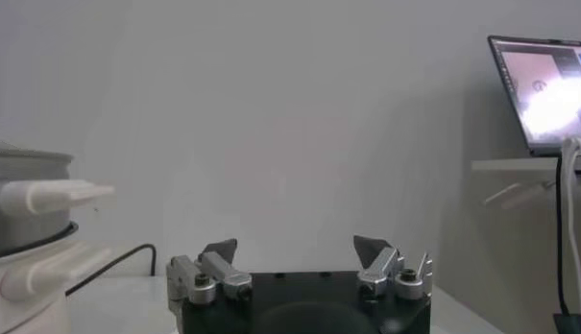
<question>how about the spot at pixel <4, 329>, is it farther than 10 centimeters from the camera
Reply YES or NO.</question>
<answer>YES</answer>
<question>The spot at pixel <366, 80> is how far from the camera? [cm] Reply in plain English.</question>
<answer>Looking through the camera, the spot at pixel <366, 80> is about 63.6 centimeters away.</answer>
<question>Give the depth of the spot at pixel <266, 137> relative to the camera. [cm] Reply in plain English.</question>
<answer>In camera coordinates, the spot at pixel <266, 137> has a depth of 62.6 centimeters.</answer>
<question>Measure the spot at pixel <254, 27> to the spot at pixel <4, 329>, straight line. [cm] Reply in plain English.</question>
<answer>As the crow flies, the spot at pixel <254, 27> to the spot at pixel <4, 329> is 57.9 centimeters.</answer>
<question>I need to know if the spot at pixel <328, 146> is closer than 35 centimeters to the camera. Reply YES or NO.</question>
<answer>NO</answer>
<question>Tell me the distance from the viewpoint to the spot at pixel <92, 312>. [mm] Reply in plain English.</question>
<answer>Relative to the camera, the spot at pixel <92, 312> sits at a depth of 444 millimeters.</answer>
